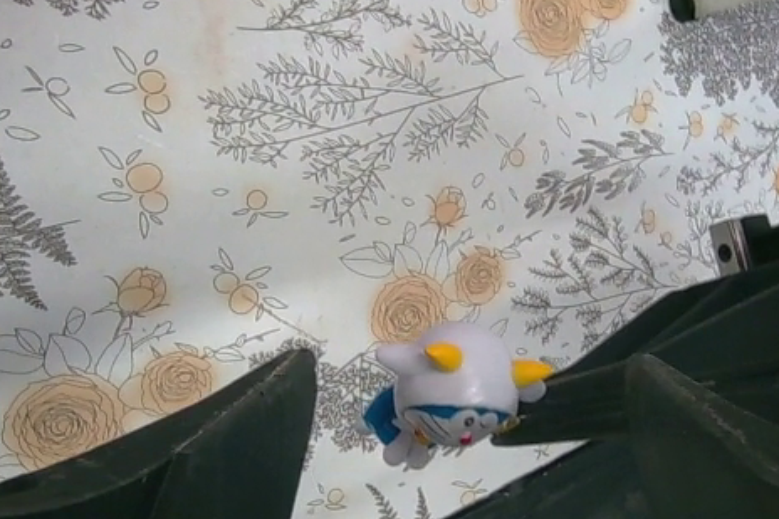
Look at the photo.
Measure the gap from the fingertips to the small blue toy. Use m. Reply in plain English.
The fingertips are 0.010 meters from the small blue toy.
